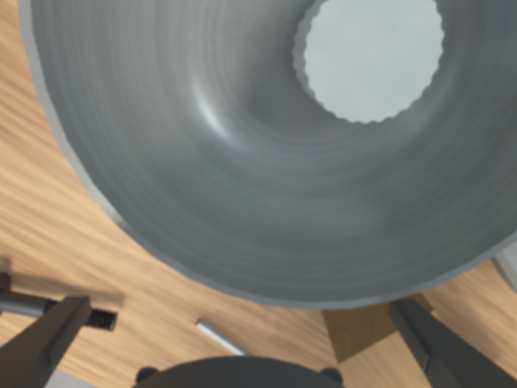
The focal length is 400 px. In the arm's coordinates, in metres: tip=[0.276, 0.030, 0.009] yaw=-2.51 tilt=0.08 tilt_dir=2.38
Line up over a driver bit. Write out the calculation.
Driver bit: at (221, 338)
Spot straight below the gripper: (239, 242)
Offset right in the image ≈ -0.008 m
Offset up in the image ≈ -0.052 m
Image right, in the arm's axes = (cos(yaw), sin(yaw)) = (cos(-2.51), sin(-2.51)) = (-0.807, -0.590)
Image up, in the arm's axes = (-sin(yaw), cos(yaw)) = (0.590, -0.807)
Move = offset right * image right + offset up * image up = -0.008 * (-0.807, -0.590) + (-0.052) * (0.590, -0.807) = (-0.024, 0.047) m
Target = tip + move = (0.276, 0.030) + (-0.024, 0.047) = (0.252, 0.077) m
Length of the move = sqrt((-0.024)^2 + 0.047^2) = 0.053 m
Lined up to begin with (within 0.02 m)? 0.053 >= 0.02, so no
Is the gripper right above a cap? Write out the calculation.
Cap: at (369, 47)
Spot straight below the gripper: (239, 242)
Offset right in the image ≈ 0.038 m
Offset up in the image ≈ 0.081 m
Image right, in the arm's axes = (cos(yaw), sin(yaw)) = (cos(-2.51), sin(-2.51)) = (-0.807, -0.590)
Image up, in the arm's axes = (-sin(yaw), cos(yaw)) = (0.590, -0.807)
Move = offset right * image right + offset up * image up = 0.038 * (-0.807, -0.590) + 0.081 * (0.590, -0.807) = (0.017, -0.088) m
Target = tip + move = (0.276, 0.030) + (0.017, -0.088) = (0.293, -0.058) m
Length of the move = sqrt(0.017^2 + (-0.088)^2) = 0.090 m
Lined up (within 0.02 m)? 0.090 >= 0.02, so no
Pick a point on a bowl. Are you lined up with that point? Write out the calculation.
Bowl: at (234, 121)
Spot straight below the gripper: (239, 242)
Offset right in the image ≈ -0.002 m
Offset up in the image ≈ 0.055 m
Image right, in the arm's axes = (cos(yaw), sin(yaw)) = (cos(-2.51), sin(-2.51)) = (-0.807, -0.590)
Image up, in the arm's axes = (-sin(yaw), cos(yaw)) = (0.590, -0.807)
Move = offset right * image right + offset up * image up = -0.002 * (-0.807, -0.590) + 0.055 * (0.590, -0.807) = (0.034, -0.043) m
Target = tip + move = (0.276, 0.030) + (0.034, -0.043) = (0.310, -0.013) m
Length of the move = sqrt(0.034^2 + (-0.043)^2) = 0.055 m
Lined up (within 0.02 m)? 0.055 >= 0.02, so no
